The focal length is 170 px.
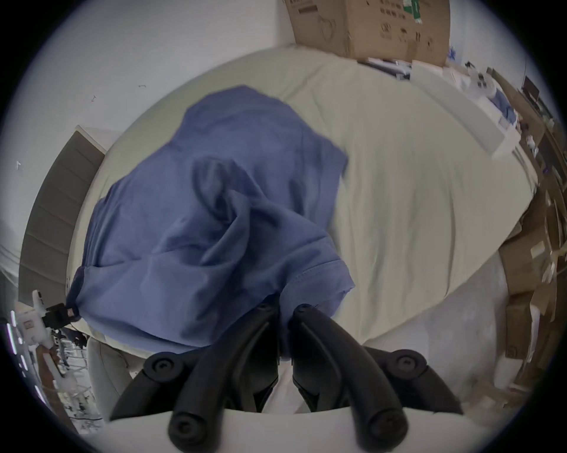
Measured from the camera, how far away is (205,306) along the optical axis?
0.363 feet

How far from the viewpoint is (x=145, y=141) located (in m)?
0.349

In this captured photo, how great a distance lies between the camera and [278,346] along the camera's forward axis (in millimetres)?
81

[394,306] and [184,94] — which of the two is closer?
[394,306]

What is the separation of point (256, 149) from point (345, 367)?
211mm

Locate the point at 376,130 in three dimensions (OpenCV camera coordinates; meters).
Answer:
(0.122, -0.127, 0.176)

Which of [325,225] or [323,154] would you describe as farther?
[323,154]

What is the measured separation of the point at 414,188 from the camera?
138mm

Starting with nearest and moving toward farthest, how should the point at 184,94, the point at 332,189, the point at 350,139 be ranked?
the point at 332,189 → the point at 350,139 → the point at 184,94

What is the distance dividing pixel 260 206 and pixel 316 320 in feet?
0.304

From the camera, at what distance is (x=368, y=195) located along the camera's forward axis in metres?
0.146

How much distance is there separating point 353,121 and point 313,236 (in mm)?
184

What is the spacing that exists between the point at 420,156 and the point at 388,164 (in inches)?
2.22

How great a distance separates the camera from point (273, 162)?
0.569 ft

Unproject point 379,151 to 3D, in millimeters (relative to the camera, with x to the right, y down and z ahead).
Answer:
(113, -88, 162)

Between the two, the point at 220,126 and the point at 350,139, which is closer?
the point at 350,139

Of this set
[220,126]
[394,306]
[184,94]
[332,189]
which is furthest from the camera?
[184,94]

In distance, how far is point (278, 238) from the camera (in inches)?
4.91

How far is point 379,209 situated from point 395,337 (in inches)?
4.74

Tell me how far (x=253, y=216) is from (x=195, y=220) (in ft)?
0.164

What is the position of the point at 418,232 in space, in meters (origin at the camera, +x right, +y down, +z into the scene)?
(0.124, 0.005, 0.122)

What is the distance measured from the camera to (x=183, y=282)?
114 mm

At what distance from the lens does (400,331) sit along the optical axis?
108 mm
